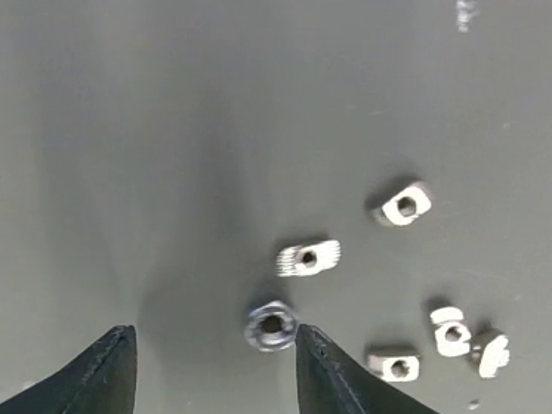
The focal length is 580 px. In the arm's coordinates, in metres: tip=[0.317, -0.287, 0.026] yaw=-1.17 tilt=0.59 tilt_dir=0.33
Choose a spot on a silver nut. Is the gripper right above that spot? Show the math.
Silver nut: pixel (270, 323)
Going straight down, the gripper lands at: (212, 325)
Gap right in the image ≈ 0.017 m
Gap up in the image ≈ 0.001 m
Image right, in the arm's axes = (cos(yaw), sin(yaw)) = (cos(-1.17), sin(-1.17)) = (0.390, -0.921)
Image up, in the arm's axes = (-sin(yaw), cos(yaw)) = (0.921, 0.390)
Move = gap right × image right + gap up × image up = 0.017 × (0.390, -0.921) + 0.001 × (0.921, 0.390) = (0.008, -0.015) m
Target = tip + move = (0.317, -0.287) + (0.008, -0.015) = (0.325, -0.302) m
Length of the move = √(0.008² + (-0.015)²) = 0.017 m
Lined up (within 0.02 m)? 0.017 < 0.02, so yes
